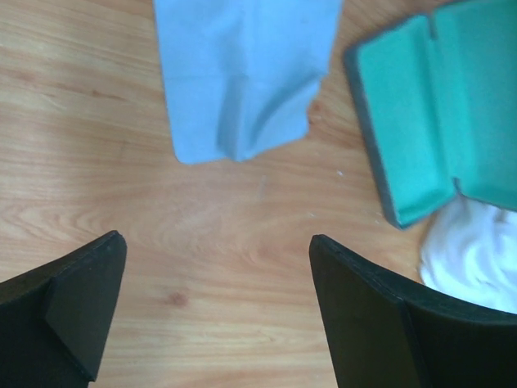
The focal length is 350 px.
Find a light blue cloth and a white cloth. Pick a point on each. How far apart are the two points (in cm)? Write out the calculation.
Light blue cloth: at (245, 43), depth ~ 22.7 cm
White cloth: at (489, 252), depth ~ 29.1 cm
Gap in the image plane ~ 25.4 cm
Depth gap = 29.1 - 22.7 = 6.4 cm
Distance = sqrt(gap in the image plane**2 + depth gap**2) = sqrt(25.4**2 + 6.4**2) = 26.2 cm
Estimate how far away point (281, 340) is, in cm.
31.6
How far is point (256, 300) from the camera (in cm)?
29.4
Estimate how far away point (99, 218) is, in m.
0.23
